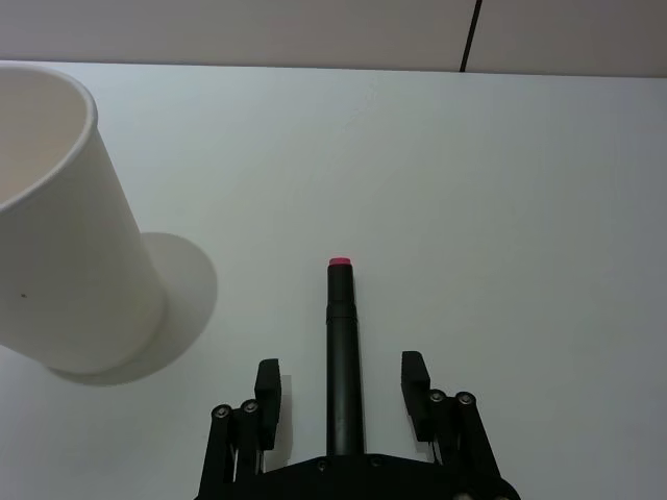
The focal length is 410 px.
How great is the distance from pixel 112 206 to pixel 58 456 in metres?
0.124

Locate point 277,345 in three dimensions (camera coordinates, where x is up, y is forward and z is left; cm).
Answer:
(-5.0, 21.6, 2.8)

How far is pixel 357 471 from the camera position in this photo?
0.375 feet

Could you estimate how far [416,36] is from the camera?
0.337 meters

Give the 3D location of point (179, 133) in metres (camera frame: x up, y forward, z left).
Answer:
(0.089, 0.313, 0.116)

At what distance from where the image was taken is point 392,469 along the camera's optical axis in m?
0.115

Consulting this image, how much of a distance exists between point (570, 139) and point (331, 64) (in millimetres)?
204

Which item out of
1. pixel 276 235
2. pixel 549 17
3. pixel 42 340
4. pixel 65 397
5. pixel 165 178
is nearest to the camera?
pixel 42 340

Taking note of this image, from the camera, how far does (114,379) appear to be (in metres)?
0.203

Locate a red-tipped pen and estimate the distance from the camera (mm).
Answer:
(341, 333), 201 mm

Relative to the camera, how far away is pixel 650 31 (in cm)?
32.3

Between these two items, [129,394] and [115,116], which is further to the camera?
[115,116]

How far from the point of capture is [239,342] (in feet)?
0.711

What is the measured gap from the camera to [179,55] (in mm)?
360

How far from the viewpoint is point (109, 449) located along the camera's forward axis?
187 mm

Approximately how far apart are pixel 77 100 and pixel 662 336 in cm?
30.3

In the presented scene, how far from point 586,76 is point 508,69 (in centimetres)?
6.7

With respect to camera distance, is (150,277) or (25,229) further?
(150,277)
